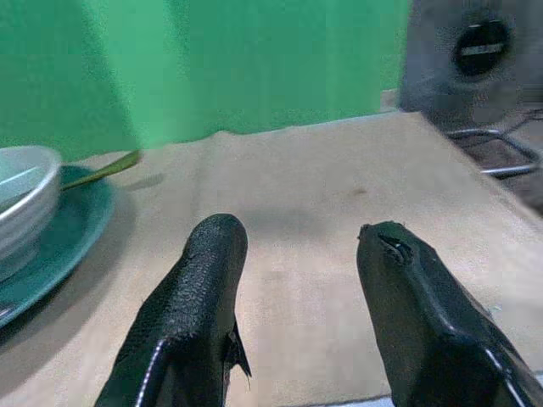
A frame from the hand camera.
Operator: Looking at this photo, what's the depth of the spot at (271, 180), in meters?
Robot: 0.340 meters
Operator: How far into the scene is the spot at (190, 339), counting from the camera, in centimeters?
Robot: 5.7 centimeters
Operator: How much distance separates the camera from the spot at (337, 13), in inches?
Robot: 14.4 inches
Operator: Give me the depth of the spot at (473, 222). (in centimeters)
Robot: 25.9 centimeters
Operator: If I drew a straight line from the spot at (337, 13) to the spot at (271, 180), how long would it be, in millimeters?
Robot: 195 millimeters
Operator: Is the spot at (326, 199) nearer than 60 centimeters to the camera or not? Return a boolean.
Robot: True
